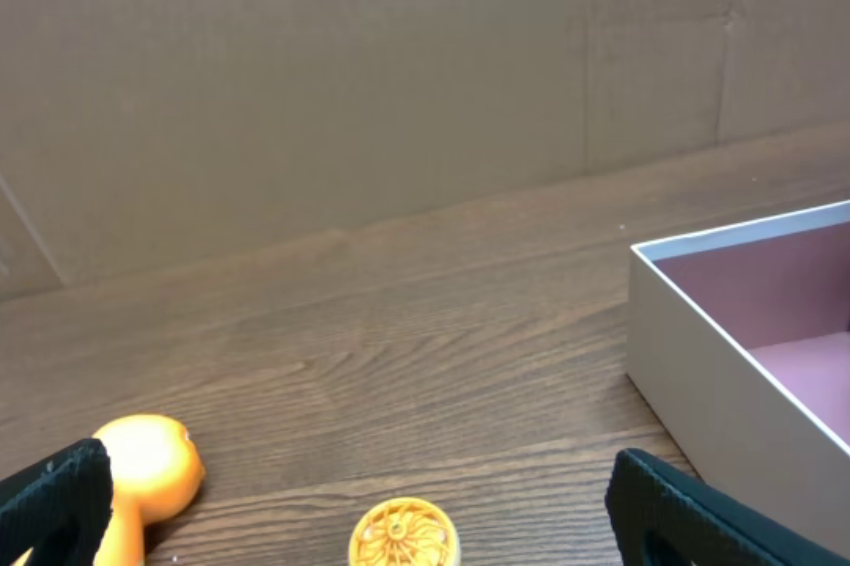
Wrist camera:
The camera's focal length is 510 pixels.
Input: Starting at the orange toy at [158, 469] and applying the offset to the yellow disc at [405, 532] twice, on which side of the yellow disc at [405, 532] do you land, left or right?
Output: right
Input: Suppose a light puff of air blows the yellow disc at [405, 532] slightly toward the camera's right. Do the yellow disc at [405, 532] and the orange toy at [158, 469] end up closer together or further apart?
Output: further apart
